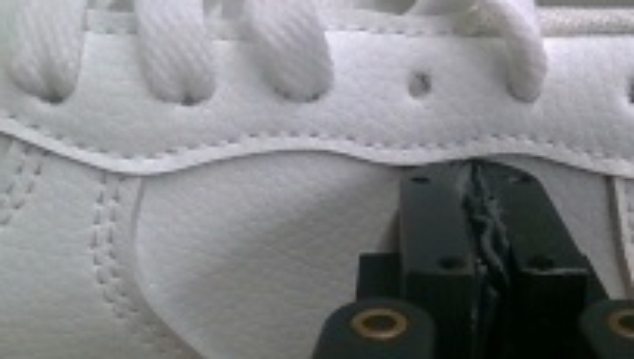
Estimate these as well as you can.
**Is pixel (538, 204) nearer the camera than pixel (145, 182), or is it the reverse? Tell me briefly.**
Pixel (538, 204) is the nearer one.

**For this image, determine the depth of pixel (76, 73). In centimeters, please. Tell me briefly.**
It's about 11.4 cm away.

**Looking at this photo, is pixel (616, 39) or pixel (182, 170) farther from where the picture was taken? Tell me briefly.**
Pixel (182, 170) is farther.

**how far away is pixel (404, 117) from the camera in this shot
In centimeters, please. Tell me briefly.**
Looks like 11.4 cm.

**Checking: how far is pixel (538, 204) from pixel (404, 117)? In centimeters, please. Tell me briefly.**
Close to 3.3 cm.

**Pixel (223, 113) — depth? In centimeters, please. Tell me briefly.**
The camera is 11.5 cm from pixel (223, 113).

